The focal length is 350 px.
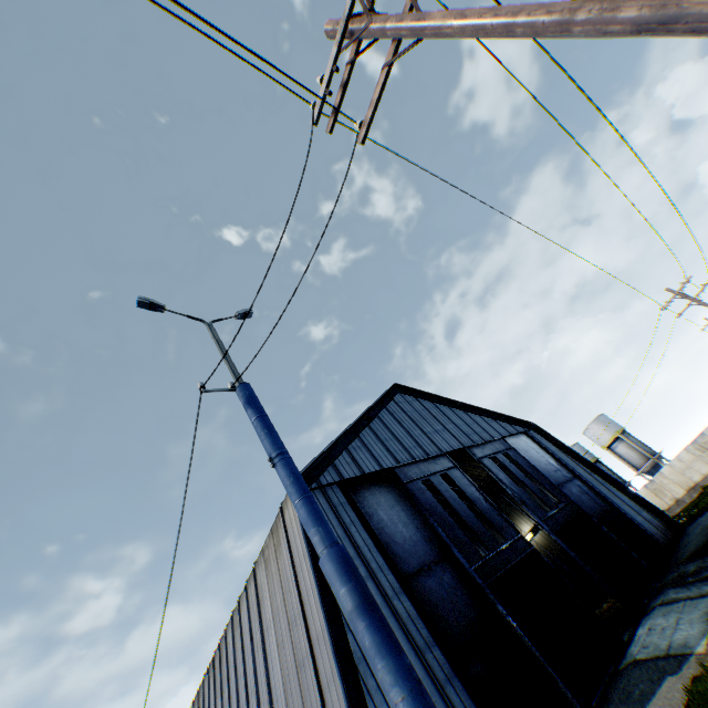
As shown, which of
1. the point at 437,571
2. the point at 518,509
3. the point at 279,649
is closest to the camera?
the point at 279,649

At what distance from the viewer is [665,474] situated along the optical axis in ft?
130

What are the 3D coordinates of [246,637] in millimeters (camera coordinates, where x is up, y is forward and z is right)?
(-13038, 16266, -4956)

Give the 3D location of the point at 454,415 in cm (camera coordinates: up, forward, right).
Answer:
(-448, 2583, 730)

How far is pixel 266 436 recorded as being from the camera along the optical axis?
4.50m

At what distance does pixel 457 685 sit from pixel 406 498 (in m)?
7.30

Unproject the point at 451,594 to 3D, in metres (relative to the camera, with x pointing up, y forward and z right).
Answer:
(-9.43, 13.88, 3.84)

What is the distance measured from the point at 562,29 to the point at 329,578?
195 inches

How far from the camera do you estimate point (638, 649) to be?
42.3 ft

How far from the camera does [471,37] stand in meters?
3.30

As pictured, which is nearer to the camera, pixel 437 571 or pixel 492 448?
pixel 437 571

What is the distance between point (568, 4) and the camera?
2607mm

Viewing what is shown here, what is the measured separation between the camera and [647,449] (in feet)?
153

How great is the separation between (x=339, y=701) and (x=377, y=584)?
3480mm

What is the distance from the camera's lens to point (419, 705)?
104 inches

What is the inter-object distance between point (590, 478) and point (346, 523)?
21060 millimetres

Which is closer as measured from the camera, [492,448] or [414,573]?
[414,573]

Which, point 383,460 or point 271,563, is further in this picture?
point 383,460

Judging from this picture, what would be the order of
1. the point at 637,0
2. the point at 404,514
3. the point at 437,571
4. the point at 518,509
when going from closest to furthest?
1. the point at 637,0
2. the point at 437,571
3. the point at 404,514
4. the point at 518,509

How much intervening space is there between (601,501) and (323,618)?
21702 mm

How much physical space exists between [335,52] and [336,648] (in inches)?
543

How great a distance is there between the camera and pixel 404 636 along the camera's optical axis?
1136 centimetres

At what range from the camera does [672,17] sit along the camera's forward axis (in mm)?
2168
